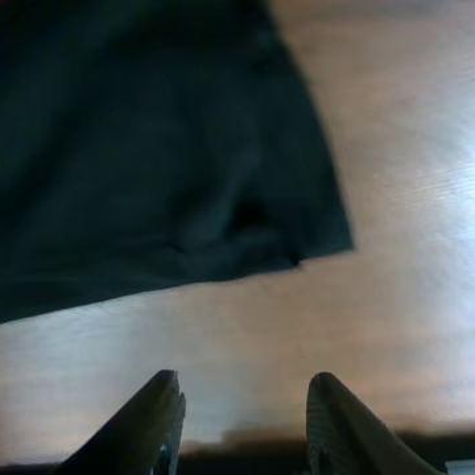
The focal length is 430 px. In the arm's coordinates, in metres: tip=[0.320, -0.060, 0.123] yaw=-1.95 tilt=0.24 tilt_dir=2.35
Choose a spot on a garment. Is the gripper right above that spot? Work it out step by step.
Garment: at (78, 160)
Spot straight below the gripper: (272, 144)
Offset right in the image ~ -0.095 m
Offset up in the image ~ -0.013 m
Image right, in the arm's axes = (cos(yaw), sin(yaw)) = (cos(-1.95), sin(-1.95)) = (-0.370, -0.929)
Image up, in the arm's axes = (-sin(yaw), cos(yaw)) = (0.929, -0.370)
Move = offset right * image right + offset up * image up = -0.095 * (-0.370, -0.929) + (-0.013) * (0.929, -0.370) = (0.023, 0.093) m
Goal = tip + move = (0.320, -0.060) + (0.023, 0.093) = (0.343, 0.033) m
Distance to move = sqrt(0.023**2 + 0.093**2) = 0.096 m
Lined up (within 0.02 m)? 0.096 >= 0.02, so no
